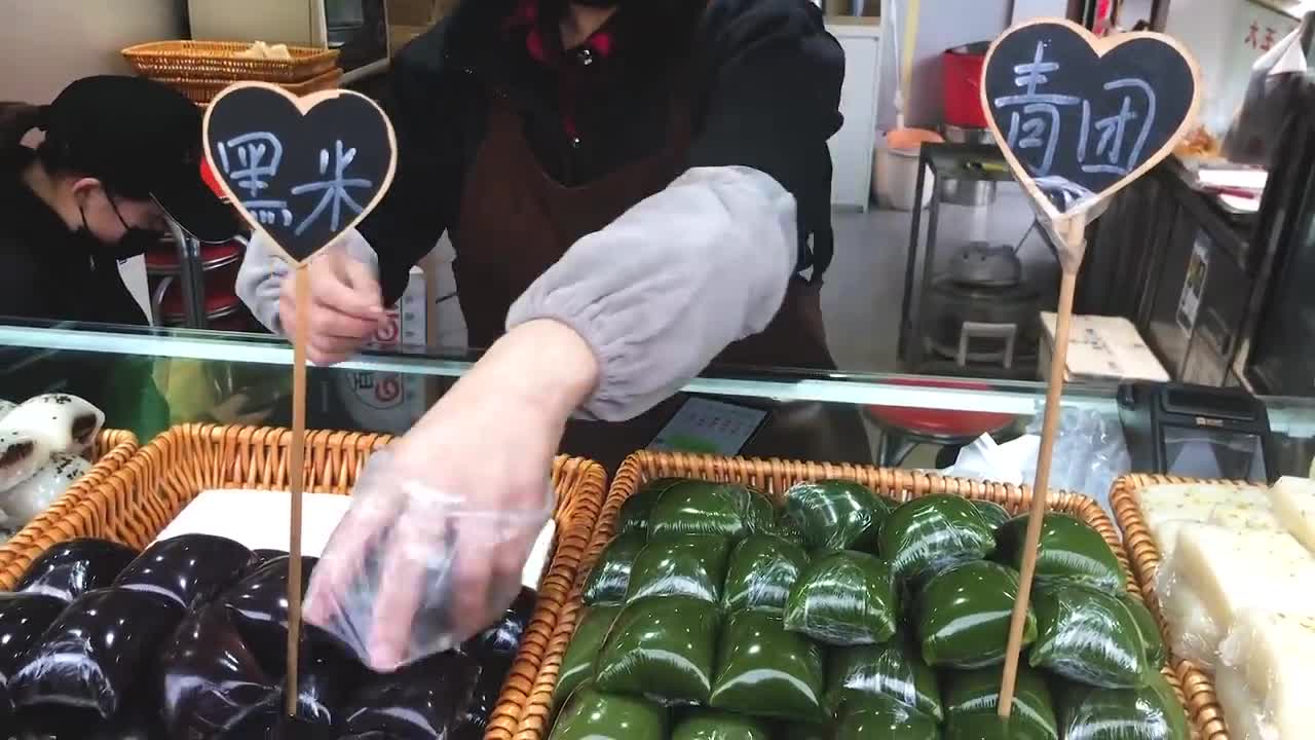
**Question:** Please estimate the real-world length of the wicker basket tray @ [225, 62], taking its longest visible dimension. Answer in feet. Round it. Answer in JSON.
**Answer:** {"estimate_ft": 1}

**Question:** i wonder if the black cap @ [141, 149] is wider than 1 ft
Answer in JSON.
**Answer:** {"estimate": false}

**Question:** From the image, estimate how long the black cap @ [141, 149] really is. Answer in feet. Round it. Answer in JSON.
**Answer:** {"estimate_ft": 1}

